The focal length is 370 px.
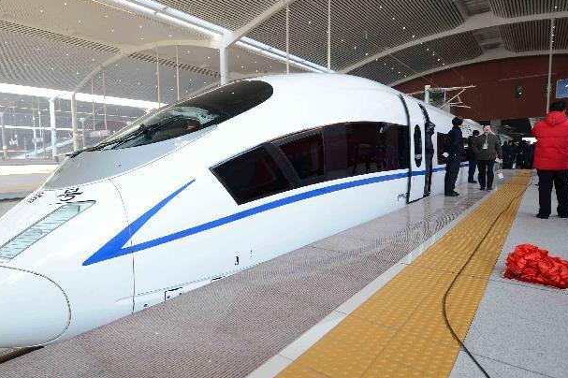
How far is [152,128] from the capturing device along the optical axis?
284 centimetres

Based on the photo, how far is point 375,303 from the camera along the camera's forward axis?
2.31 m

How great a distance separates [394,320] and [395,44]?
24.4 meters

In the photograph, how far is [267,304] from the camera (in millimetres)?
2323

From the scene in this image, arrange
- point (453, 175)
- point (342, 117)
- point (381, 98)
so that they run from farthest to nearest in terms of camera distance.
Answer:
point (453, 175) → point (381, 98) → point (342, 117)

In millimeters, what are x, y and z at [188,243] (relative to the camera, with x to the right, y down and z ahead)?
(-639, 363, 2386)

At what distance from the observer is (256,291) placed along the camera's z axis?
8.23 ft

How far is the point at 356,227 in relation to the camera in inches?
168

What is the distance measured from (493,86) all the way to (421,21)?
11460 millimetres

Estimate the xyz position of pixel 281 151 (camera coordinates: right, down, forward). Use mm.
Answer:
(-34, -318, 3082)

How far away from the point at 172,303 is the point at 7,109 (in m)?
35.6

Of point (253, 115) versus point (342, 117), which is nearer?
point (253, 115)

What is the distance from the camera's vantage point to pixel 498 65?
28.4 metres

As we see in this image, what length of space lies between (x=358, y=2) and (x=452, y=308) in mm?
18250

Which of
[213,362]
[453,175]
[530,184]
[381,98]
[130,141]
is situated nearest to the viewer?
[213,362]

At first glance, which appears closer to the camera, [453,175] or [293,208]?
[293,208]

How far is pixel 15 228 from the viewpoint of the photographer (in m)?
2.08

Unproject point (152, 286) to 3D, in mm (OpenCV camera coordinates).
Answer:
(-831, 612, 2238)

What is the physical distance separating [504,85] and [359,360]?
32.1 meters

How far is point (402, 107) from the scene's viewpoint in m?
5.50

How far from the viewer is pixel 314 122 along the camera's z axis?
3456mm

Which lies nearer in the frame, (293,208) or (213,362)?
(213,362)

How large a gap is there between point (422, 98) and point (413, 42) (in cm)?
928
